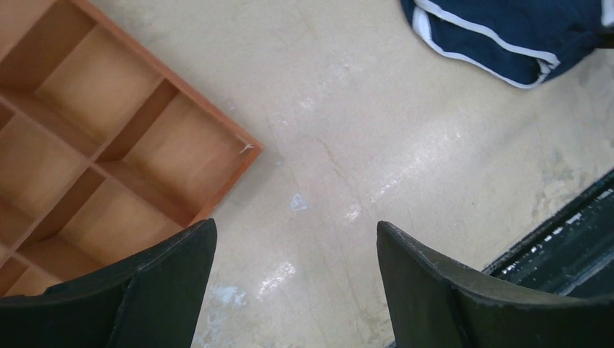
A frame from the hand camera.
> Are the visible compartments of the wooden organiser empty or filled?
They appear empty.
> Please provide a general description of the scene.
A brown, compartmented wooden organiser lies on the left of a pale, scuffed surface, while a dark blue fabric item with white trim is partly visible at the upper right. Two dark gripper fingers extend into view from the bottom edge, and a dark strip runs along the lower right.
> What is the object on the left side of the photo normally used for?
It is normally used for storing small items sorted into separate compartments.
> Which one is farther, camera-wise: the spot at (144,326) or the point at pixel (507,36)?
point at pixel (507,36)
